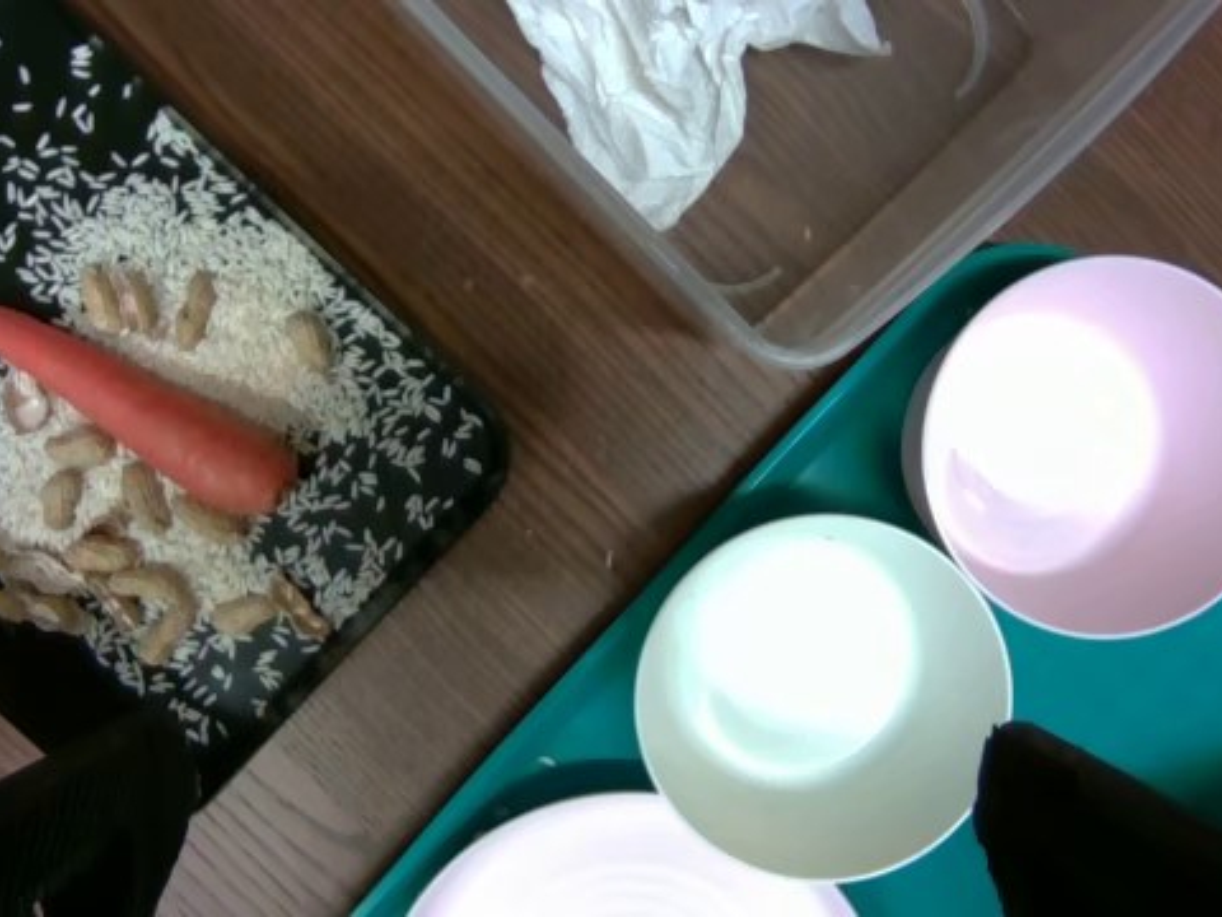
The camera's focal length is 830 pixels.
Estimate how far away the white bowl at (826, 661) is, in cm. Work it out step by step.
True size ≈ 11.7 cm
Opposite edges: (749, 864), (891, 529)
Size in the image = sqrt((891 - 749)^2 + (864 - 529)^2) = 364 px
Depth = focal length * true size / size in the image = 830 * 11.7 / 364 = 26.7 cm
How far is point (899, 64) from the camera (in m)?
0.294
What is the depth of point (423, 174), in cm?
29.7
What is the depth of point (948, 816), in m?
0.262
